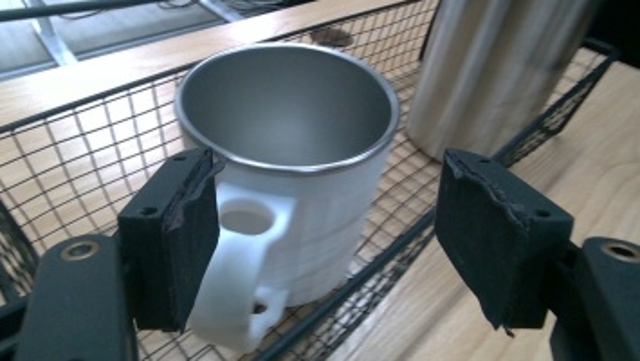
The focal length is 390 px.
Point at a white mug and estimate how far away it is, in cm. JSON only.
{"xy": [289, 172], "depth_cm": 12.3}
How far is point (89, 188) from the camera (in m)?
0.24
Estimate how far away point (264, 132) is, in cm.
19.1
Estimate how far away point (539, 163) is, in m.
0.30
